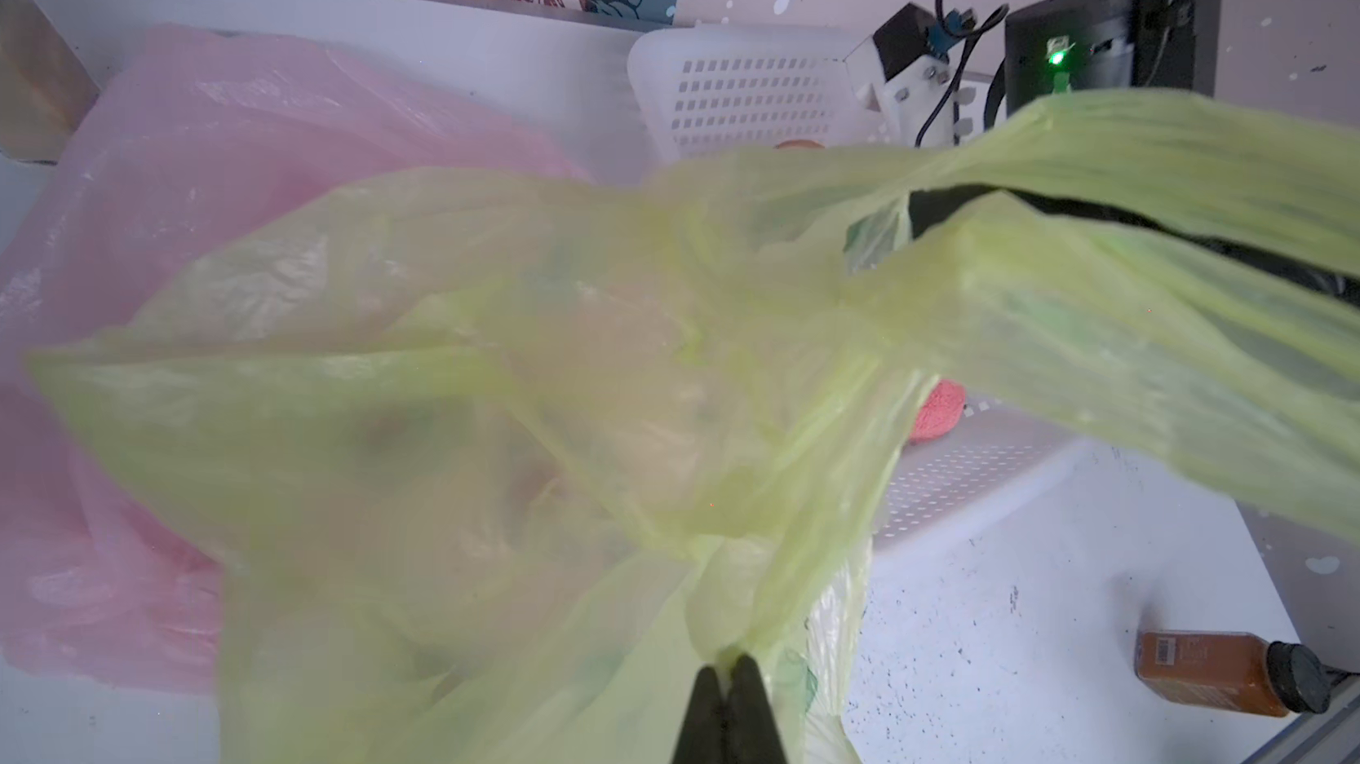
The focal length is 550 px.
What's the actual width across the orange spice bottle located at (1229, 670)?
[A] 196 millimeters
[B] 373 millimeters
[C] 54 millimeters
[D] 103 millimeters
C
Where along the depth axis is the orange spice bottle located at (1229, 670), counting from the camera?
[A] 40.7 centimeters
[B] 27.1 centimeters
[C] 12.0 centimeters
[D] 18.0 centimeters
A
